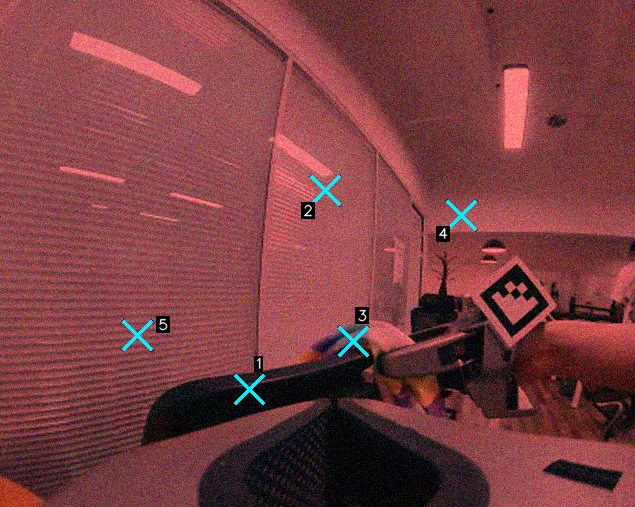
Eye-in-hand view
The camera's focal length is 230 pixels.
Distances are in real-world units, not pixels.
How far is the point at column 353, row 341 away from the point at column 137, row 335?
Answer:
66 centimetres.
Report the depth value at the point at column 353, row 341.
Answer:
23 centimetres.
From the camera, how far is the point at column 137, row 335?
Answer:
56 centimetres.
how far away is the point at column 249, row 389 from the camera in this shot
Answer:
14 centimetres.
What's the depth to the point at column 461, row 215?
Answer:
320 centimetres.
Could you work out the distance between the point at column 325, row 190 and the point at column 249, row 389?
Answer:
124 centimetres.
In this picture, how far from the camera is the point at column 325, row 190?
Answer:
130 centimetres.
